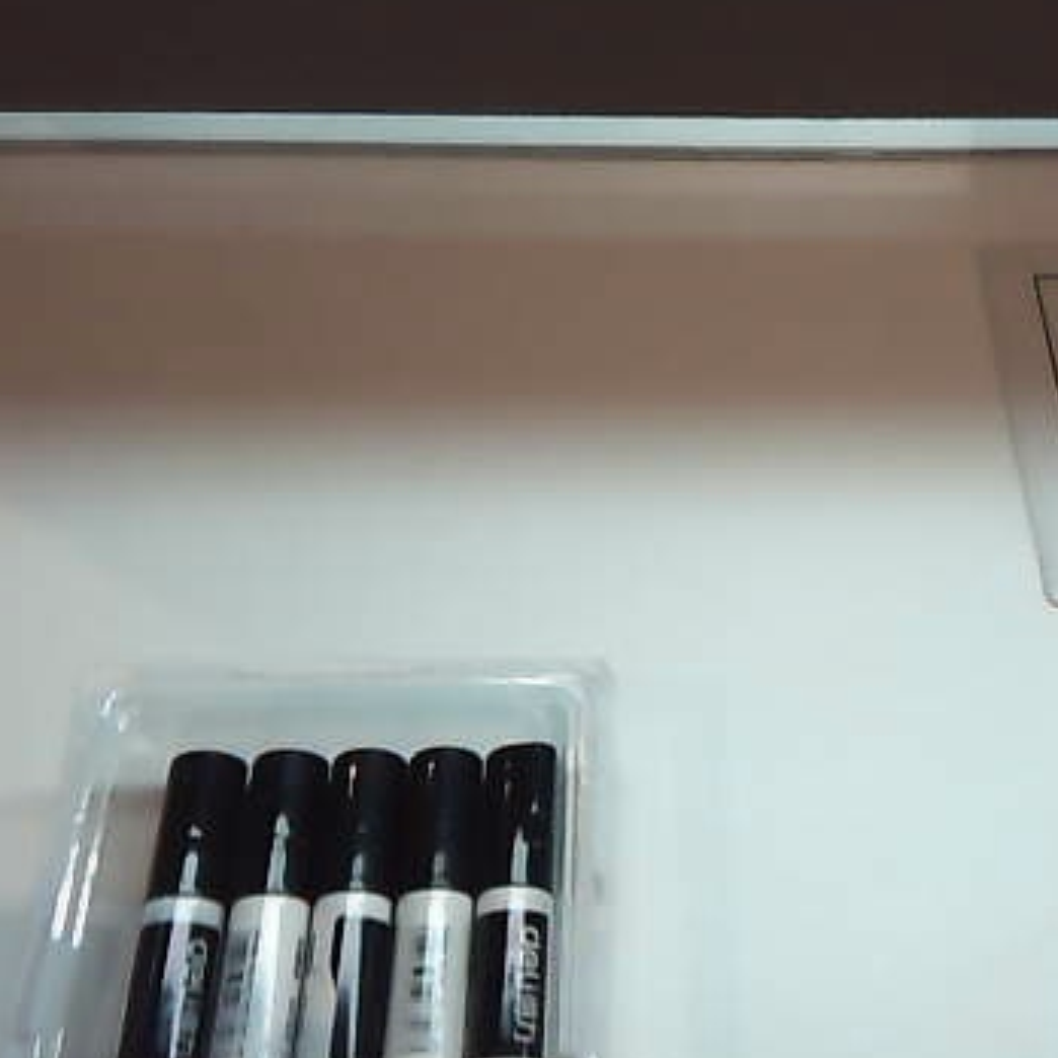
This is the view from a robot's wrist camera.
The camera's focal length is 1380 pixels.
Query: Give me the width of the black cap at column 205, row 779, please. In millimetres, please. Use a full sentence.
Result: The width across the black cap at column 205, row 779 works out to 15 mm.
